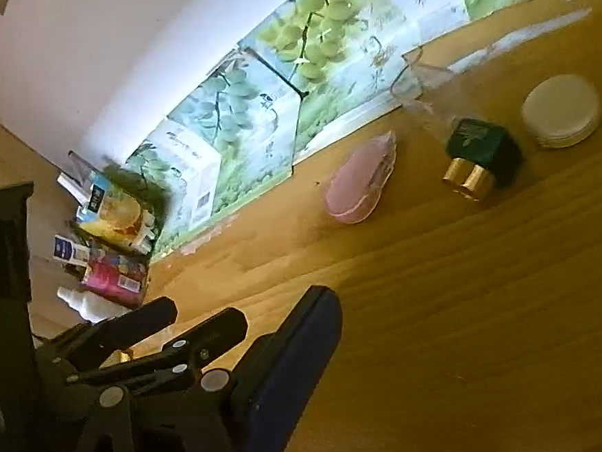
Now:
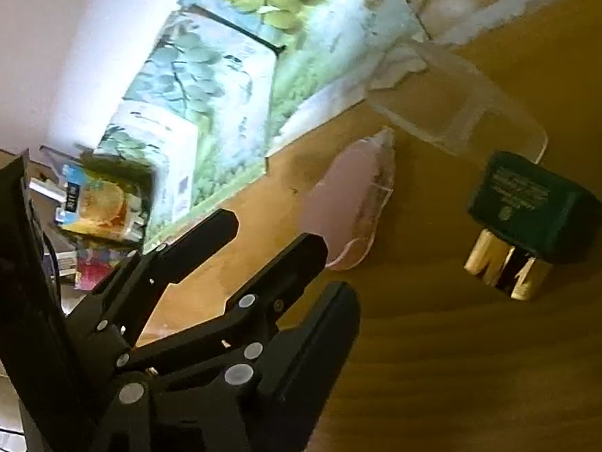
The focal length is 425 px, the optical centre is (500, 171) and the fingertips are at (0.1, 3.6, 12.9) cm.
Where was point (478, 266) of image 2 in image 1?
[453, 176]
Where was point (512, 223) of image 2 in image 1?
[470, 147]
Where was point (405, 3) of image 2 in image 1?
[403, 61]
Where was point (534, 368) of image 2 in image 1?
[484, 254]
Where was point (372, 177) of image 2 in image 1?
[381, 158]
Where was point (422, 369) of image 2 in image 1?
[409, 274]
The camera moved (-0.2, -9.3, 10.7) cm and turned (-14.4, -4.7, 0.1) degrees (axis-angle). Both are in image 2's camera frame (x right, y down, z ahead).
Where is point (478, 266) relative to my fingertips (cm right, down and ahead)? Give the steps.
In image 1: (453, 176)
Lens distortion: small
Without the rotation = (453, 176) rotated by (14.4, 4.7, -0.1) degrees = (487, 67)
Shift in y = 67 − 266 = -199 px
Pixels from centre = 67 − 171 = -104 px
Depth = (focal length × move down − pixels from centre × move ahead) / shift = (425 × (-9.3) − (-104) × 10.7) / (-199) = (-3952.5 − (-1112.8)) / (-199) = -2839.7 / (-199) = 14.3 cm
Right of the camera = (x − centre x) × depth / focal length = (478 − 500) × 14.3 / 425 = -0.7 cm
Down from the camera = (y − centre y) × depth / focal length = (266 − 171) × 14.3 / 425 = 3.2 cm
From the fingertips = (right, down, depth) − fingertips = (-0.7, 3.2, 14.3) − (0.1, 3.6, 12.9) = (-0.8, -0.4, 1.4) cm
Would closing now pinch that exact spot? maybe
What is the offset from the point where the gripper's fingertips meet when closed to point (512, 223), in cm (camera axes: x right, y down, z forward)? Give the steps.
In image 1: (470, 147)
Lens distortion: small
Without the rotation = (470, 147) rotated by (14.4, 4.7, -0.1) degrees = (504, 36)
Shift in y = 36 − 223 = -187 px
Pixels from centre = 36 − 171 = -135 px
Depth = (focal length × move down − pixels from centre × move ahead) / shift = (425 × (-9.3) − (-135) × 10.7) / (-187) = (-3952.5 − (-1444.5)) / (-187) = -2508 / (-187) = 13.4 cm
Right of the camera = (x − centre x) × depth / focal length = (512 − 500) × 13.4 / 425 = 0.4 cm
Down from the camera = (y − centre y) × depth / focal length = (223 − 171) × 13.4 / 425 = 1.6 cm
From the fingertips = (right, down, depth) − fingertips = (0.4, 1.6, 13.4) − (0.1, 3.6, 12.9) = (0.3, -2.0, 0.5) cm
Would closing now pinch that exact spot? no
